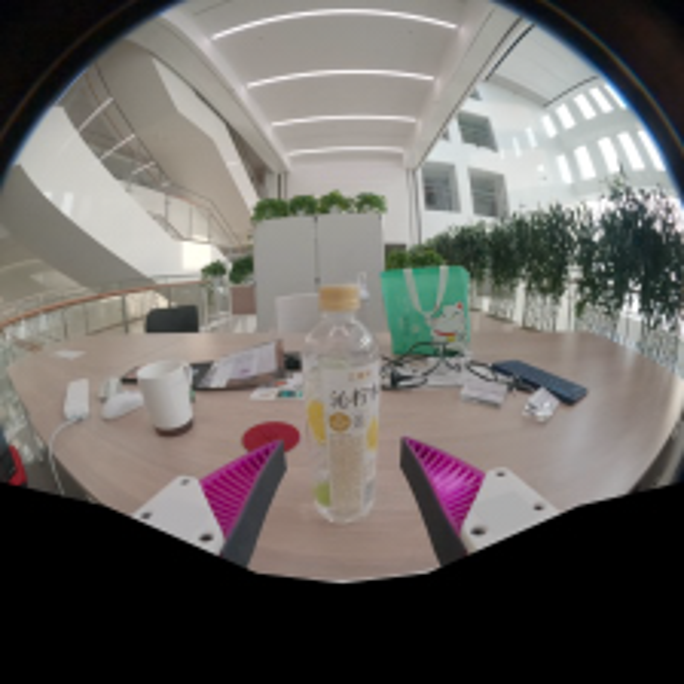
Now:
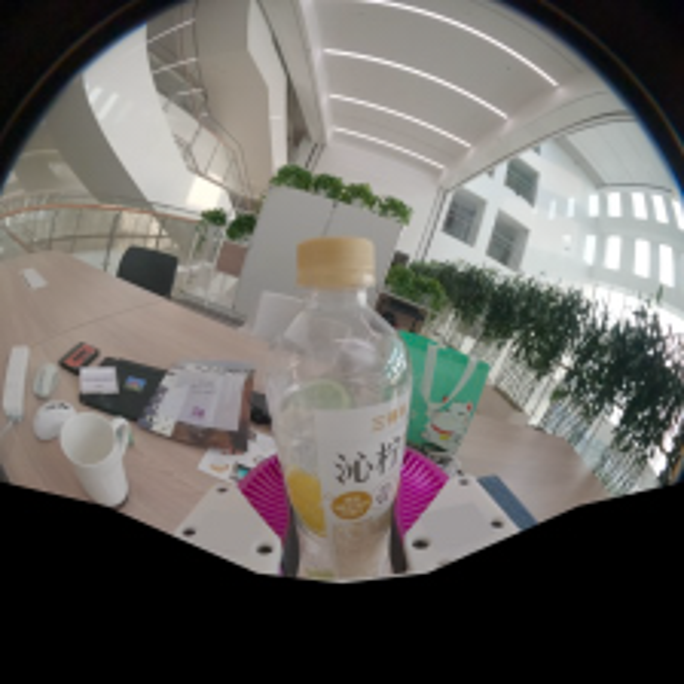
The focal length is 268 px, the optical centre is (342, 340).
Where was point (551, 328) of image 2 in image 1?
[547, 249]
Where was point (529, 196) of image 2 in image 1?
[490, 144]
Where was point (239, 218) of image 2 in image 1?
[236, 263]
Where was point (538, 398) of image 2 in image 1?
[566, 319]
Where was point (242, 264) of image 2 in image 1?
[254, 300]
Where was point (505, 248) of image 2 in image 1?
[490, 202]
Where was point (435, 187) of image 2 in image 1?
[402, 171]
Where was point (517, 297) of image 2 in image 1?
[509, 236]
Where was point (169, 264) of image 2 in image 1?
[191, 312]
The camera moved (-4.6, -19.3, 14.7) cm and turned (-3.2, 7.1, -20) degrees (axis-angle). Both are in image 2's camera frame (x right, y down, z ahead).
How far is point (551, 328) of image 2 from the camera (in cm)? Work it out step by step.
Match in image 1: (547, 249)
Lens distortion: too large to triangulate
Estimated depth ~ 221.8 cm
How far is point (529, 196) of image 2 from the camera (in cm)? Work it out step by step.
Match in image 1: (490, 144)
Lens distortion: too large to triangulate
Estimated depth ~ 452.8 cm
